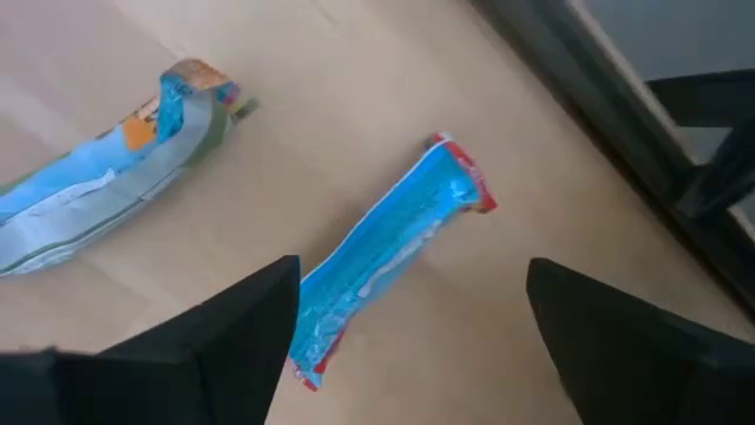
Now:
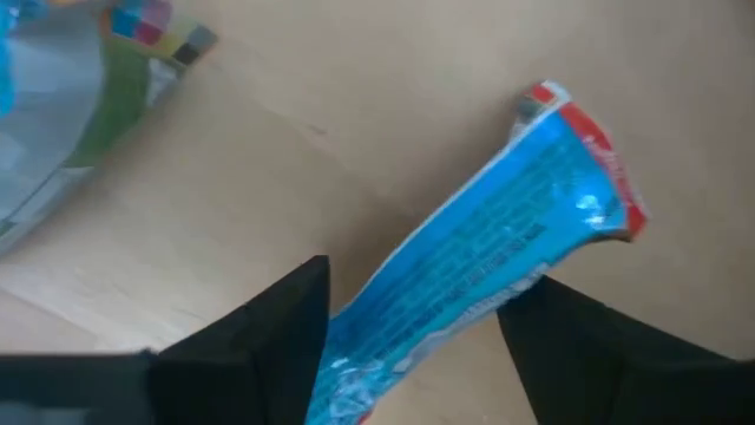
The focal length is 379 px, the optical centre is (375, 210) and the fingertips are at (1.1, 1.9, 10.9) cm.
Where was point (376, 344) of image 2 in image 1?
[348, 275]
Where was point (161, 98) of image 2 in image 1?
[227, 134]
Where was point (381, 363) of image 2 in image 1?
[351, 288]
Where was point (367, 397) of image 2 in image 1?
[341, 317]
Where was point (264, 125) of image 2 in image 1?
[282, 154]
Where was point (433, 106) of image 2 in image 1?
[377, 143]
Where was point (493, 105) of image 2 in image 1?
[411, 142]
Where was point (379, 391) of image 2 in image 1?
[350, 310]
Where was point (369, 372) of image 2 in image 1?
[344, 296]
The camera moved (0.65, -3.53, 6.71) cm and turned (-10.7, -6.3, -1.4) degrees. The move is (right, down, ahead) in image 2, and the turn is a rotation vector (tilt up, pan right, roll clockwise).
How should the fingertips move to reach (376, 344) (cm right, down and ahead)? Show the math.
Match in image 1: (348, 275)
Lens distortion: small
Without the rotation = (348, 275) rotated by (10.7, 6.3, 1.4) degrees = (389, 203)
Shift in y = 203 - 344 = -141 px
Pixels from centre = 203 - 210 = -7 px
Depth = (focal length · move down - pixels from centre · move ahead) / shift = (379 · (-3.53) - (-7) · 6.71) / (-141) = (-1337.87 - (-46.97)) / (-141) = -1290.9 / (-141) = 9.2 cm
Right of the camera = (x - centre x) · depth / focal length = (376 - 375) · 9.2 / 379 = 0.0 cm
Down from the camera = (y - centre y) · depth / focal length = (344 - 210) · 9.2 / 379 = 3.3 cm
From the fingertips = (right, down, depth) - fingertips = (0.0, 3.3, 9.2) - (1.1, 1.9, 10.9) = (-1.1, 1.4, -1.7) cm
Would the fingertips close on that exact spot? yes
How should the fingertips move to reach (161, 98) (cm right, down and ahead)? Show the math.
Match in image 1: (227, 134)
Lens distortion: small
Without the rotation = (227, 134) rotated by (10.7, 6.3, 1.4) degrees = (269, 58)
Shift in x = 269 - 161 = 108 px
Pixels from centre = 269 - 375 = -106 px
Depth = (focal length · move right - pixels from centre · move ahead) / shift = (379 · 0.65 - (-106) · 6.71) / 108 = (246.35 - (-711.26)) / 108 = 957.61 / 108 = 8.9 cm
Right of the camera = (x - centre x) · depth / focal length = (161 - 375) · 8.9 / 379 = -5.0 cm
Down from the camera = (y - centre y) · depth / focal length = (98 - 210) · 8.9 / 379 = -2.6 cm
From the fingertips = (right, down, depth) - fingertips = (-5.0, -2.6, 8.9) - (1.1, 1.9, 10.9) = (-6.1, -4.5, -2.0) cm
Would the fingertips close on that exact spot? no
